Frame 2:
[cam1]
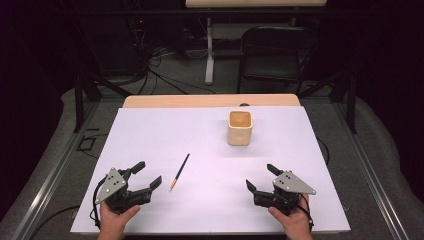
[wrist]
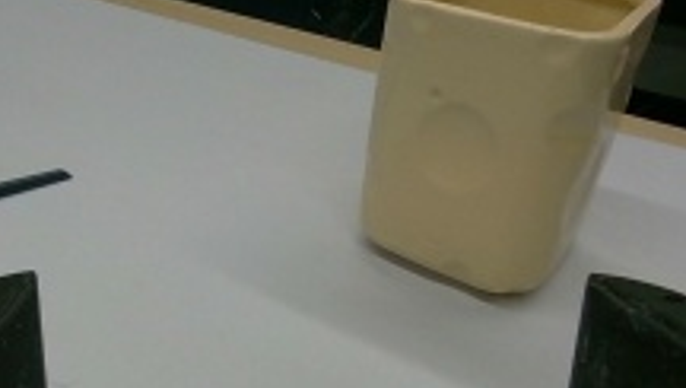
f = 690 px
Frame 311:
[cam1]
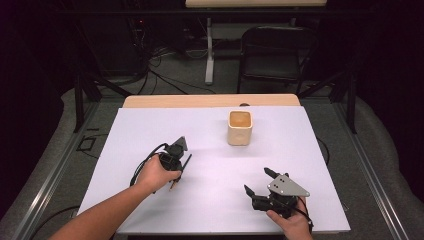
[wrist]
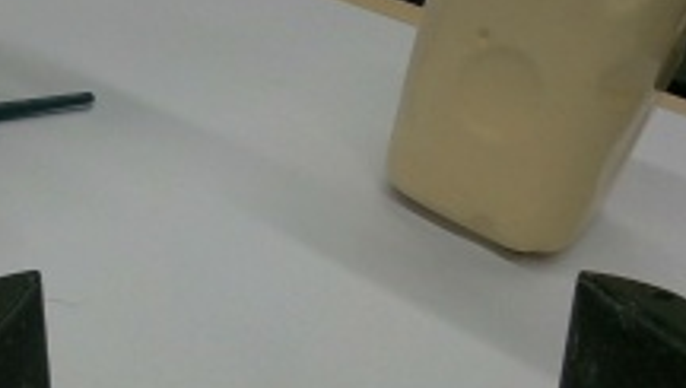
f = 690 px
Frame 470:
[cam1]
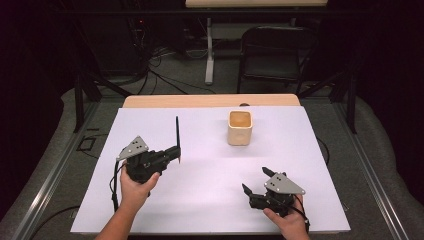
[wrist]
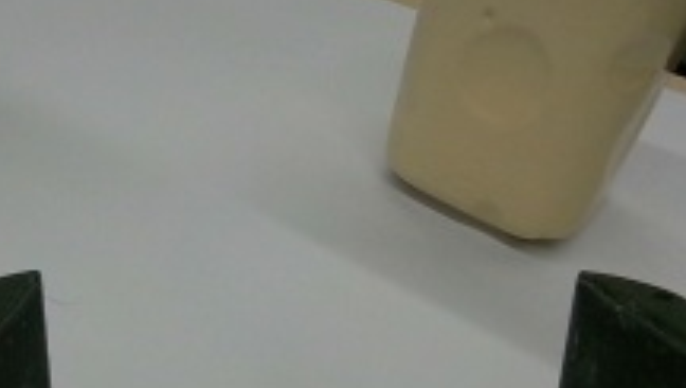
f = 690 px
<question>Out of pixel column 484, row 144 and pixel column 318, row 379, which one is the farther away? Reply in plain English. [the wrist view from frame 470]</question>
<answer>Of pixel column 484, row 144 and pixel column 318, row 379, the one sitting further away is pixel column 484, row 144.</answer>
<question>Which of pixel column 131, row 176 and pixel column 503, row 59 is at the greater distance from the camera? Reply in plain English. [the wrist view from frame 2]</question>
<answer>Of the two, pixel column 131, row 176 and pixel column 503, row 59, the farther is pixel column 131, row 176.</answer>
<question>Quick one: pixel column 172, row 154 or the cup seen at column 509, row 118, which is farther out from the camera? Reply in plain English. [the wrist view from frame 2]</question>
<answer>Of the two, the cup seen at column 509, row 118 and pixel column 172, row 154, the farther is pixel column 172, row 154.</answer>
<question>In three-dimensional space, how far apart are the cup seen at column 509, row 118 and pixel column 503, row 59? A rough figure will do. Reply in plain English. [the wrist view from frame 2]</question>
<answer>From the cup seen at column 509, row 118 to pixel column 503, row 59 it is 20 millimetres.</answer>
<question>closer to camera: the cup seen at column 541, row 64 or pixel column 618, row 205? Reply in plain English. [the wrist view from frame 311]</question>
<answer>Depth-wise, of the cup seen at column 541, row 64 and pixel column 618, row 205, the nearer is the cup seen at column 541, row 64.</answer>
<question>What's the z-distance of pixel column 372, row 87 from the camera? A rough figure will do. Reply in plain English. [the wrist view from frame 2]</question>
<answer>Pixel column 372, row 87 lies at roughly 476 millimetres from the camera.</answer>
